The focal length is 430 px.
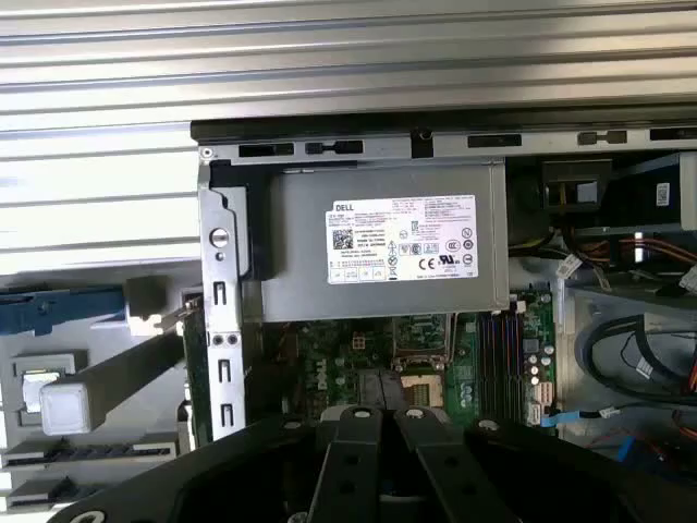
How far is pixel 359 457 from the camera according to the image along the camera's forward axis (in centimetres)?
9.3

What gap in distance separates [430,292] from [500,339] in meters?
0.17

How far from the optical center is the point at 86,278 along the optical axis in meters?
0.38

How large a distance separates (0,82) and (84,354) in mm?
246

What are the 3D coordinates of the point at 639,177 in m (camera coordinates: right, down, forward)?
(0.172, -0.053, 0.253)

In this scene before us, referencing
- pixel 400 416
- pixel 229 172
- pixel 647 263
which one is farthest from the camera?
pixel 647 263

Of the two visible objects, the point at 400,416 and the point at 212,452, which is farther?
the point at 400,416

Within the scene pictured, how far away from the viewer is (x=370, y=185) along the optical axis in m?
0.22

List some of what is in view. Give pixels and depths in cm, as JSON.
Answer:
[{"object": "ram", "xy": [195, 364], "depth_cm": 30.8}]

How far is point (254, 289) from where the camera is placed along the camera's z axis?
22.0cm

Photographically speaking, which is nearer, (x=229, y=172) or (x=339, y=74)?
(x=229, y=172)

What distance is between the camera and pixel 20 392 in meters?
0.37

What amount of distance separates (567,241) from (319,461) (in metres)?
0.29

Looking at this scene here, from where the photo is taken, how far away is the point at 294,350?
357 mm

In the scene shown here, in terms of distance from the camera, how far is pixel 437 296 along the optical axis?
225 mm

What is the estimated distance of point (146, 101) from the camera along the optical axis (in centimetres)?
37.0

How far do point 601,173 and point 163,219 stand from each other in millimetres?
331

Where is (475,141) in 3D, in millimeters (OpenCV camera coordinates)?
(62, -62, 212)
